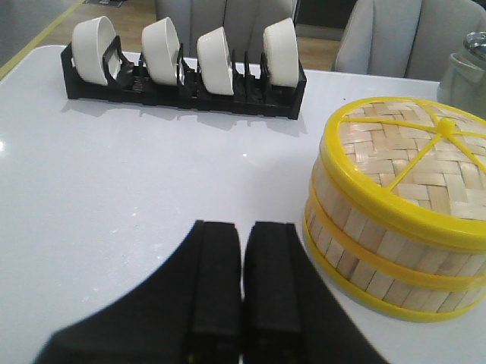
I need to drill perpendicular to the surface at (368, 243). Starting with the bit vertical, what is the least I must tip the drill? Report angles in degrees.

84

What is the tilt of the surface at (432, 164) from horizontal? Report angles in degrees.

15

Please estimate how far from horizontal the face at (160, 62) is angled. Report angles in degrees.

87

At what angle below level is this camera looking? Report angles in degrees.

41

